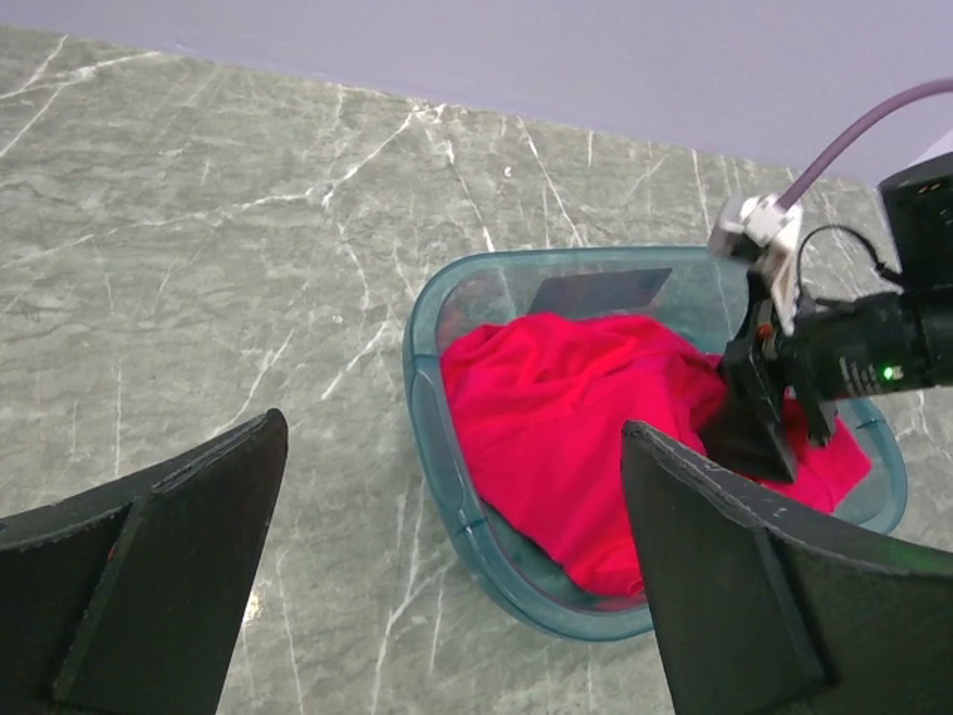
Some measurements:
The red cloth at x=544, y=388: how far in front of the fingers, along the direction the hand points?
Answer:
172 millimeters more.
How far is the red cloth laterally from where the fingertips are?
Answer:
My estimate is 54 millimeters to the right.
